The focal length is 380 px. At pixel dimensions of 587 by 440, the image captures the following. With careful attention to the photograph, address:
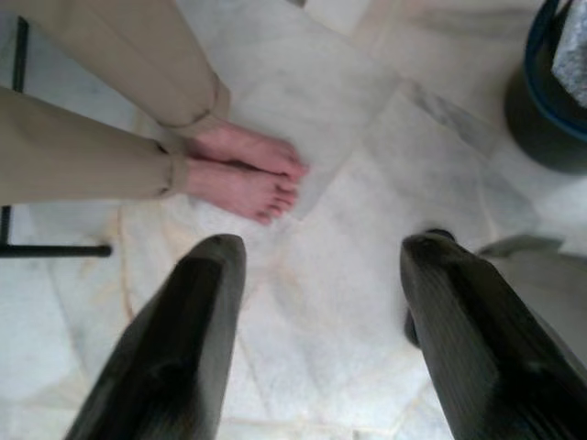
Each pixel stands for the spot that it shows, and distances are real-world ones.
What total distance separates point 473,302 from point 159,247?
71.3 cm

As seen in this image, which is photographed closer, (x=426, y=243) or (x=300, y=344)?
(x=426, y=243)

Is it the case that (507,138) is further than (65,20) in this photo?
Yes

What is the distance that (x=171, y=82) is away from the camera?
1.493 ft

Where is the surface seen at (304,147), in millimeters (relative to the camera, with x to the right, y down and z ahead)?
(14, -134, 677)

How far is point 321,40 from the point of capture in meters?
0.686

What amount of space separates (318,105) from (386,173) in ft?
0.573

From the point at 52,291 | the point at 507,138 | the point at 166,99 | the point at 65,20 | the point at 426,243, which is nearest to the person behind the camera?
the point at 426,243

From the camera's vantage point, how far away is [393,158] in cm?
65.3

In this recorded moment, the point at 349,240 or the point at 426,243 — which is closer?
the point at 426,243

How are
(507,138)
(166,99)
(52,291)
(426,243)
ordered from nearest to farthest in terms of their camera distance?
(426,243), (166,99), (507,138), (52,291)

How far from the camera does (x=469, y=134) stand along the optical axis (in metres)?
0.637

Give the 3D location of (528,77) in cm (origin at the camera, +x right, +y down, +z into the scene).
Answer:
(28.7, -17.8, 45.7)

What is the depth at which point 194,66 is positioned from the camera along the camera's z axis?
1.545 ft

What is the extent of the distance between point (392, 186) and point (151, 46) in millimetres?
427

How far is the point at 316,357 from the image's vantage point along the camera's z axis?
25.51 inches

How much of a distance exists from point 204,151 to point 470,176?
0.454 meters

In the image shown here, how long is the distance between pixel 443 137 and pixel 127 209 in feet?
1.985

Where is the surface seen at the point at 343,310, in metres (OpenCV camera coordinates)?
(0.082, 0.154, 0.646)

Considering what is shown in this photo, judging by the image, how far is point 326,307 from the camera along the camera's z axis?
2.137 ft

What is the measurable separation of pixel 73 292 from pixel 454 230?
734 mm

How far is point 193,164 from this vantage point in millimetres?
616

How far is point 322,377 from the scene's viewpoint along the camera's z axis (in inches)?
25.36
